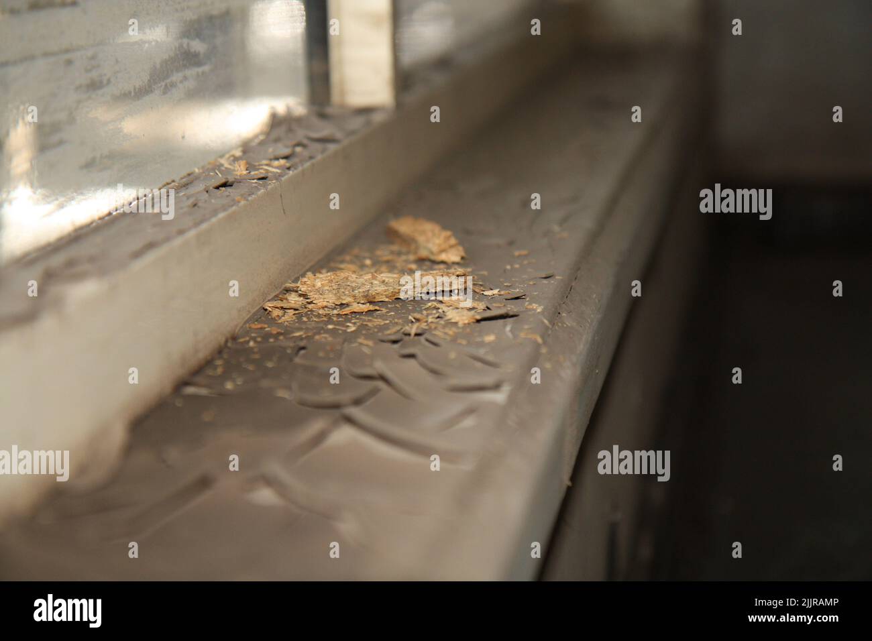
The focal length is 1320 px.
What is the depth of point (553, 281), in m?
0.35
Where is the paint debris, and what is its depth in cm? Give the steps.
Location: (426, 240)
Edge pixels: (388, 223), (465, 257)
Apparent span = √((465 − 388)² + (257 − 223)²) = 84 px
Actual span ≈ 2.4 cm
Depth = focal length × actual span / apparent span = 1320 × 2.4 / 84 = 37.7 cm
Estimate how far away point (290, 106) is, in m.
0.39
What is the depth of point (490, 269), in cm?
36.3
